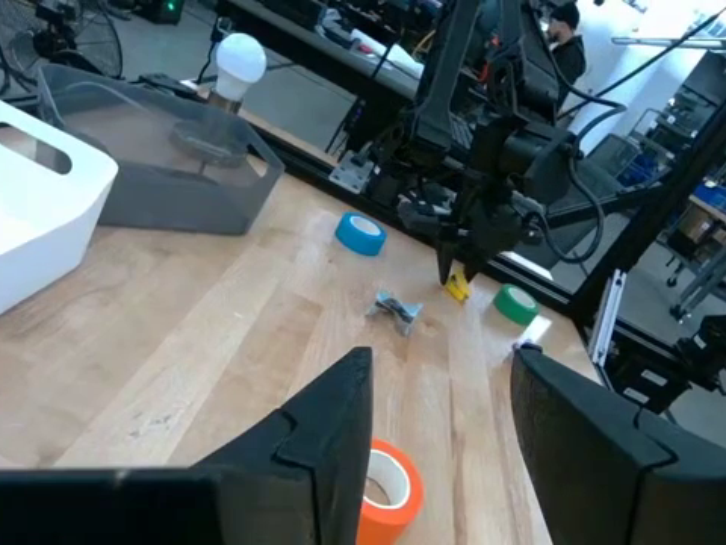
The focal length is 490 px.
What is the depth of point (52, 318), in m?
0.31
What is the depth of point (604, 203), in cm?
70.0
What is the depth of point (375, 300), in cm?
49.3
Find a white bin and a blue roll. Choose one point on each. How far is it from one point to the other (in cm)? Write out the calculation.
White bin: at (2, 214), depth ≈ 36.1 cm
Blue roll: at (362, 235), depth ≈ 59.9 cm
Offset in the image plane ≈ 25.3 cm
Depth offset = 59.9 - 36.1 = 23.8 cm
Total distance = √(offset in the image plane² + depth offset²) = √(25.3² + 23.8²) = 34.7 cm
